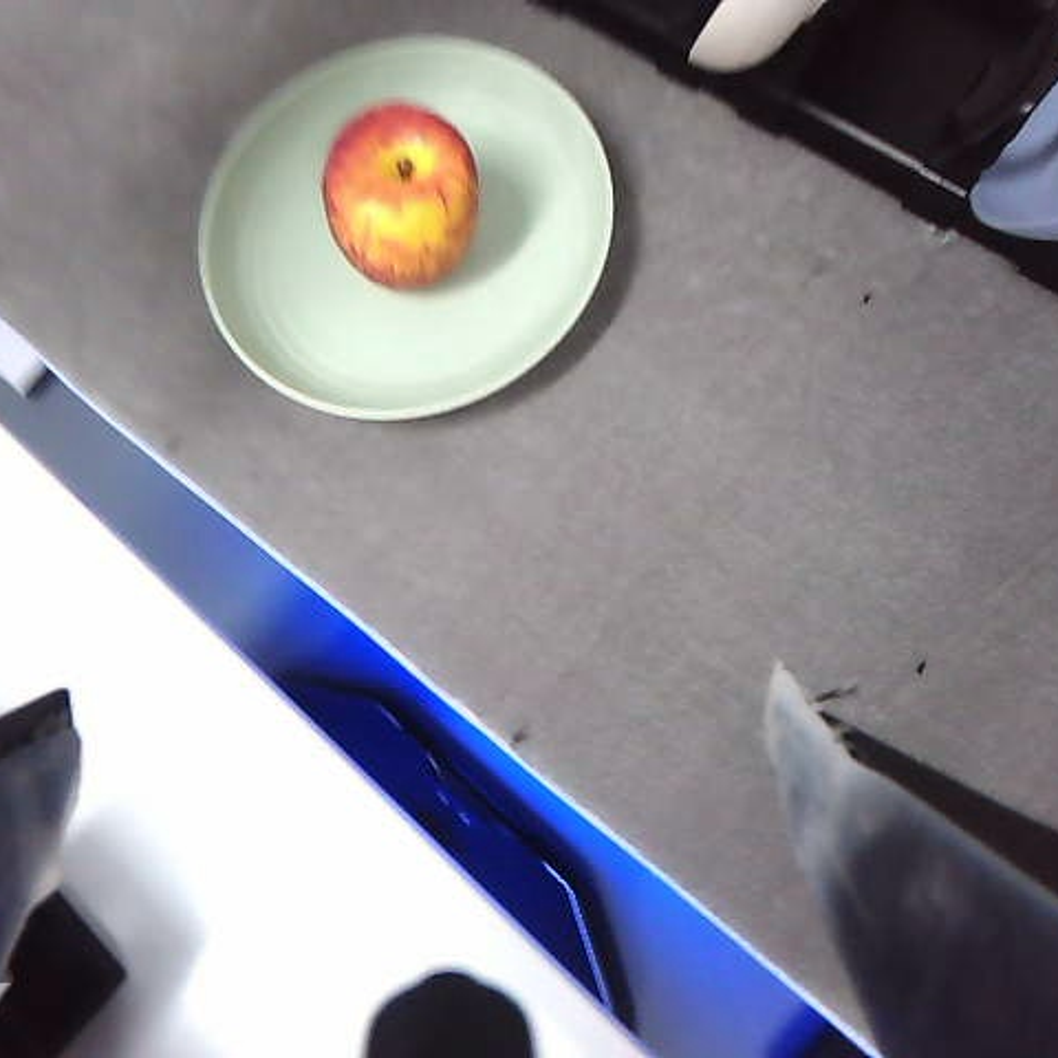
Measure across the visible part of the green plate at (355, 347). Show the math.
True size ≈ 19.5 cm
Opposite edges: (201, 228), (609, 228)
Size in the image = 609 − 201 = 408 px
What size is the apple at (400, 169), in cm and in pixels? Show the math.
True size ≈ 7.8 cm
Opposite edges: (400, 102), (400, 287)
Size in the image = 287 − 102 = 185 px
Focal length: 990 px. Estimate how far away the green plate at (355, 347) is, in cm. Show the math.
Depth = focal length × true size / size in the image = 990 × 19.5 / 408 = 47.3 cm
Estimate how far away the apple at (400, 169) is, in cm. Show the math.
Depth = focal length × true size / size in the image = 990 × 7.8 / 185 = 41.7 cm
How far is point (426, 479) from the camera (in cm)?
45.7
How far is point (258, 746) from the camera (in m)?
0.431
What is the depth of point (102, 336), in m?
0.506
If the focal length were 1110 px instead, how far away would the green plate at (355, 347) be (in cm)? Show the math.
Depth = focal length × true size / size in the image = 1110 × 19.5 / 408 = 53.1 cm
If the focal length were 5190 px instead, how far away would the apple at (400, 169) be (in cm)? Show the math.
Depth = focal length × true size / size in the image = 5190 × 7.8 / 185 = 218.8 cm
